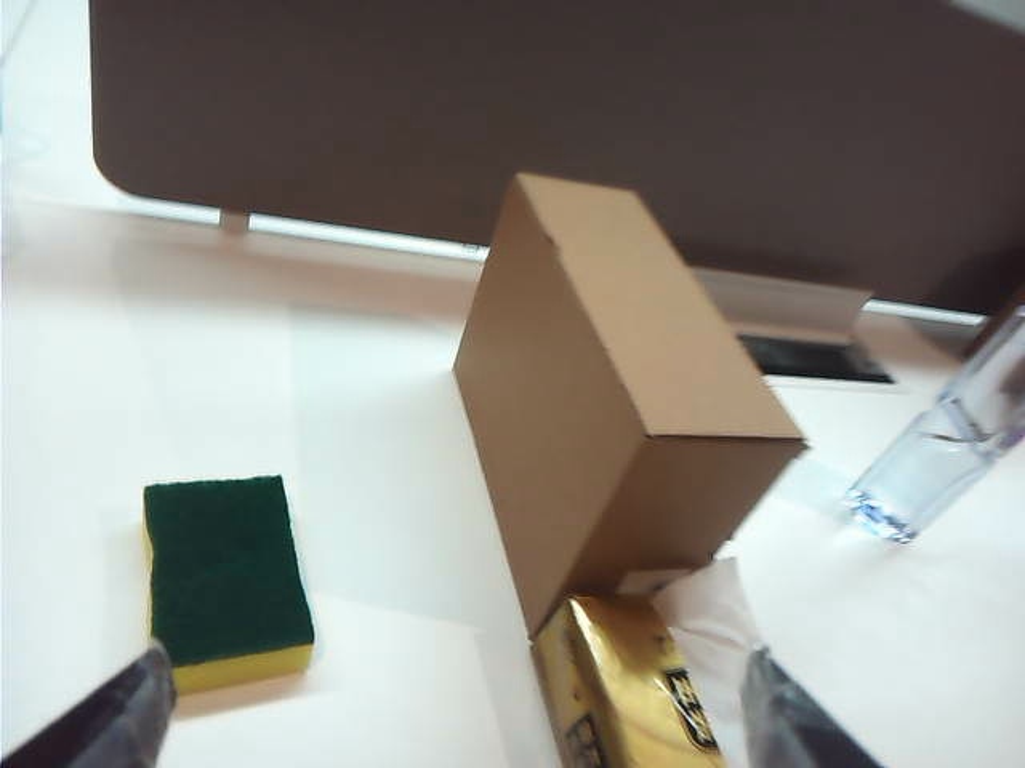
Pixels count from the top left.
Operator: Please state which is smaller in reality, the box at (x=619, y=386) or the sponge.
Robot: the sponge
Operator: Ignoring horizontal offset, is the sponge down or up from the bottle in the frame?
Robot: down
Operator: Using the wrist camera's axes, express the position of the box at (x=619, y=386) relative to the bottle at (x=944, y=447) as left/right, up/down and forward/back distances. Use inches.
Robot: 10.6 inches left, 1.8 inches up, 8.2 inches back
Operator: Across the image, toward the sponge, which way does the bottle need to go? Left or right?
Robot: left
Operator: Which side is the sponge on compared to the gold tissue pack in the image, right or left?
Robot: left
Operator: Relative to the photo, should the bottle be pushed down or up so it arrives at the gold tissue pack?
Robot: down
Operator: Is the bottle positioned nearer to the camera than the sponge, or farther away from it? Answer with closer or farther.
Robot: farther
